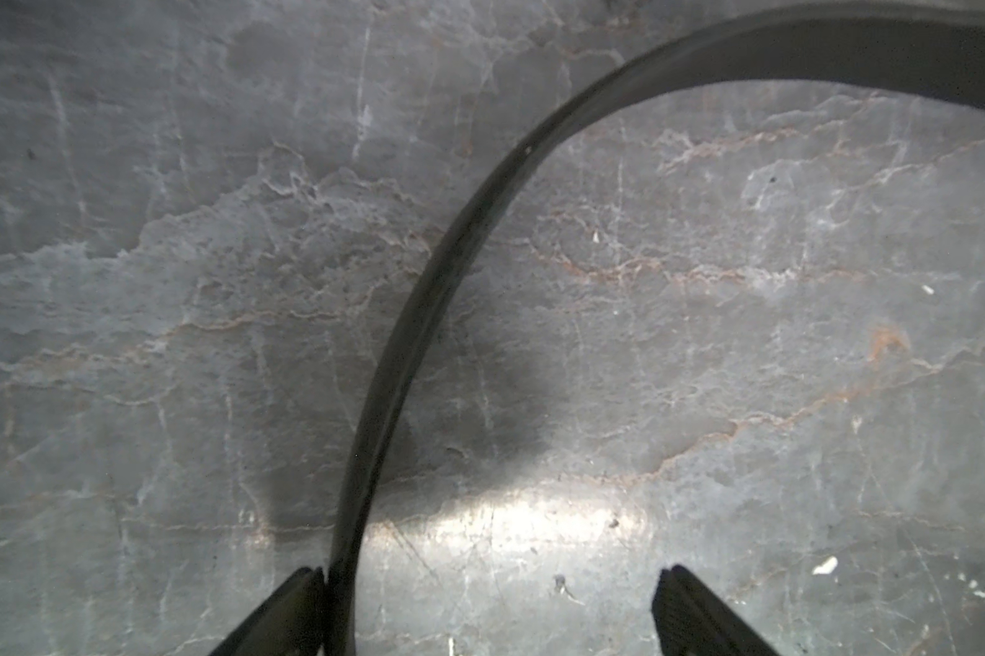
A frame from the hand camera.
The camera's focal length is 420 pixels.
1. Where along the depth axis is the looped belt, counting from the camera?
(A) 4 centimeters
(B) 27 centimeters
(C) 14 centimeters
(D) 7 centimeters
(C)
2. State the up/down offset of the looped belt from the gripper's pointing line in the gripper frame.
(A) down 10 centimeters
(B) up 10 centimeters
(B)
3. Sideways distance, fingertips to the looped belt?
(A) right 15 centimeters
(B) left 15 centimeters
(A)
